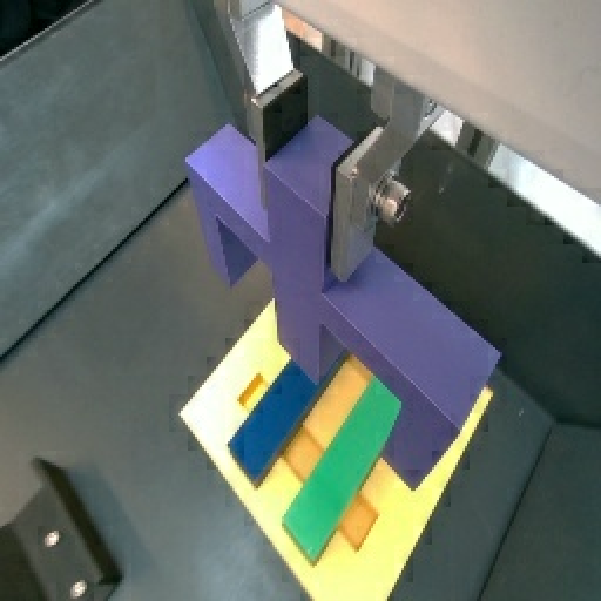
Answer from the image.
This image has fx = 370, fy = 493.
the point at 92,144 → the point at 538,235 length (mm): 542
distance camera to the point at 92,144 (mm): 497
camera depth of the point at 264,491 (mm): 348
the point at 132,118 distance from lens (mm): 518
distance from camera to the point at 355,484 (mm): 325
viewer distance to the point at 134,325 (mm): 475
